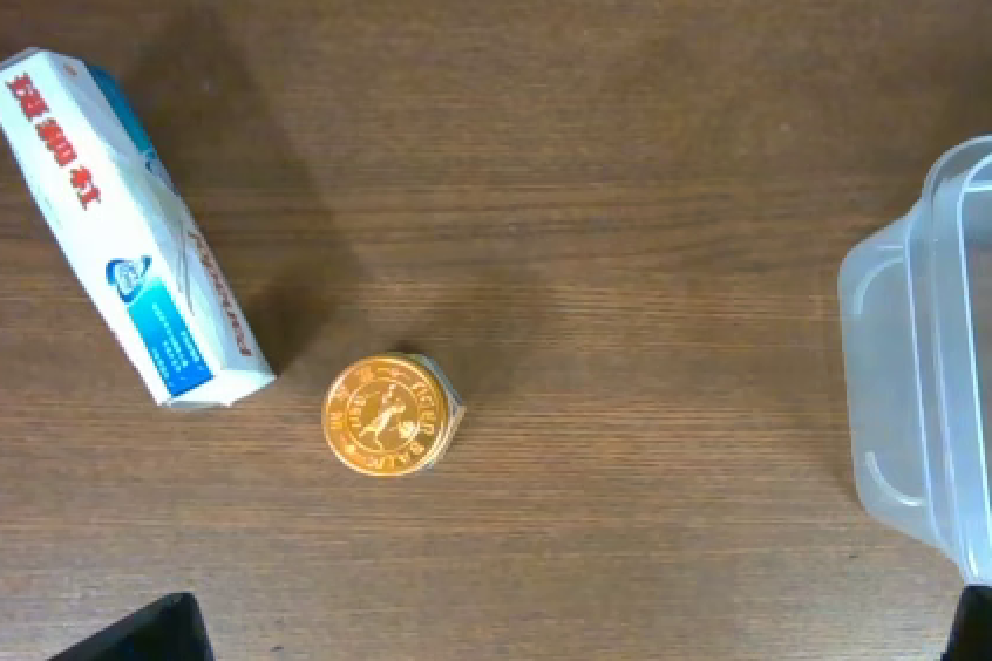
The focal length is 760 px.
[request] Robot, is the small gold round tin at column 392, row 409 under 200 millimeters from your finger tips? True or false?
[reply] true
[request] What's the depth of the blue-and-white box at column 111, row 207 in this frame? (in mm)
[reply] 243 millimeters
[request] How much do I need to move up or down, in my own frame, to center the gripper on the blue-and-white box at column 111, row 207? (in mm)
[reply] 10 millimeters up
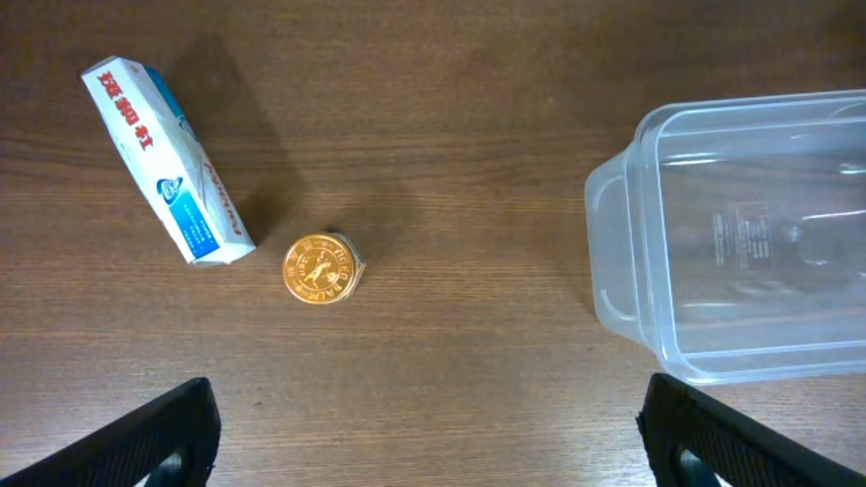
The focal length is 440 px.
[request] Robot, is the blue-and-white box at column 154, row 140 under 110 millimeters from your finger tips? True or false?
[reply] false
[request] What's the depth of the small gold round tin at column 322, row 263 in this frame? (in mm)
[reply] 237 millimeters
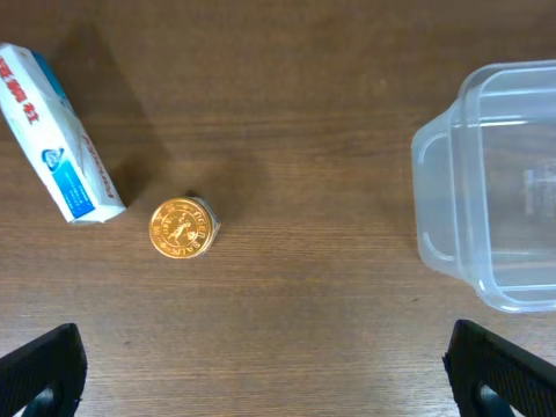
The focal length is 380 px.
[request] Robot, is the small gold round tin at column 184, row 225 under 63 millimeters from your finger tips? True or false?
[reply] false
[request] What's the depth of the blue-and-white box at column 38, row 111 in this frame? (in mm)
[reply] 239 millimeters
